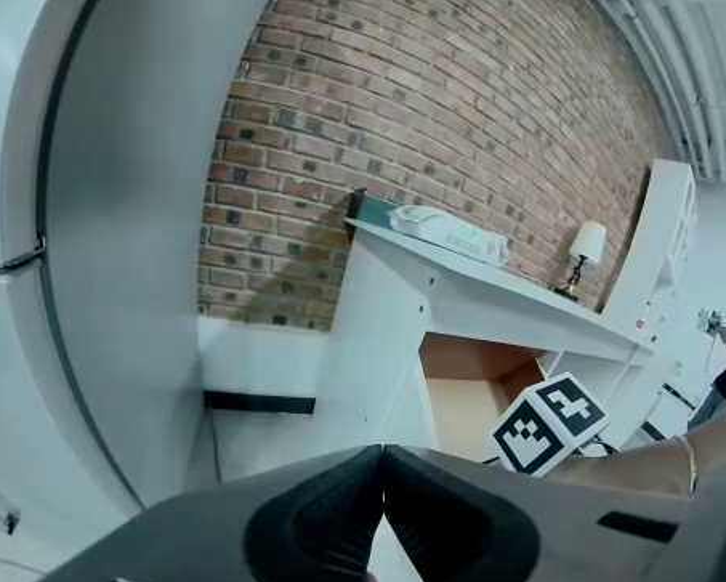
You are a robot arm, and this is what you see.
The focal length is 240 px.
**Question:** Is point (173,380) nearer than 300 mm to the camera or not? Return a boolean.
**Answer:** false

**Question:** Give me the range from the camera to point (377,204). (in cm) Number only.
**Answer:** 62.1

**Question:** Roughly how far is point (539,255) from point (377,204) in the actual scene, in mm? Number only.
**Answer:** 897

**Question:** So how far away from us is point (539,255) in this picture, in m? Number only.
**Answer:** 1.009

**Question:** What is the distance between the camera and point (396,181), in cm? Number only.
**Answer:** 75.9

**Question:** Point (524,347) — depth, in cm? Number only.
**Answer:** 38.3

